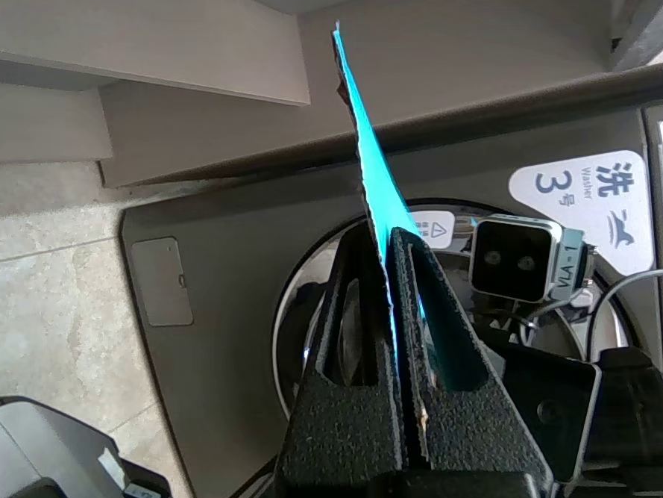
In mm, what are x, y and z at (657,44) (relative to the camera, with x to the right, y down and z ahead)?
(263, -165, 384)

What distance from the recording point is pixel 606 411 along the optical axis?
9.77 inches

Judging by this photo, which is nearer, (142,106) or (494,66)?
(494,66)

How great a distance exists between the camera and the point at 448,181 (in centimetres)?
60.6

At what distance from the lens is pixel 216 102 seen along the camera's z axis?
2.486 ft

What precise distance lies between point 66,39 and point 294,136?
353 millimetres

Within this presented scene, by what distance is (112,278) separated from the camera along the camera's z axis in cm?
91.6

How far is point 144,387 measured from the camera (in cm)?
95.5

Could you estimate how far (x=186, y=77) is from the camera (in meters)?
0.514

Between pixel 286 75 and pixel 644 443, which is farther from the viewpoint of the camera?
pixel 286 75

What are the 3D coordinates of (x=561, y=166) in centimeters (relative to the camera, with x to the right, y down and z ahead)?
(26.3, -9.4, 54.6)

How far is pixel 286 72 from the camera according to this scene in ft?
2.198

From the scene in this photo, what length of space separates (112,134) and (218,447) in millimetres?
617

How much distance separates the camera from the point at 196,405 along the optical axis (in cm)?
93.3

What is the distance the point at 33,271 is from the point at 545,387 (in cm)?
81.5

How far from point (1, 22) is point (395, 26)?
1.437 ft

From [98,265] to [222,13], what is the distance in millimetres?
527

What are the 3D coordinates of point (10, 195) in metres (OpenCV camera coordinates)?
(-0.508, -0.085, 0.772)

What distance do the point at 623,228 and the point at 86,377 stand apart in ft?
2.820

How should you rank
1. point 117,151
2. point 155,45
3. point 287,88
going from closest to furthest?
point 155,45 < point 287,88 < point 117,151

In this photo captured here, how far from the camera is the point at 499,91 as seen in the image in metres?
0.583

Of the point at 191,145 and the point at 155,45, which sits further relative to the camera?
the point at 191,145

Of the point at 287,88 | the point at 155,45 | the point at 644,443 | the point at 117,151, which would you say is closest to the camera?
the point at 644,443
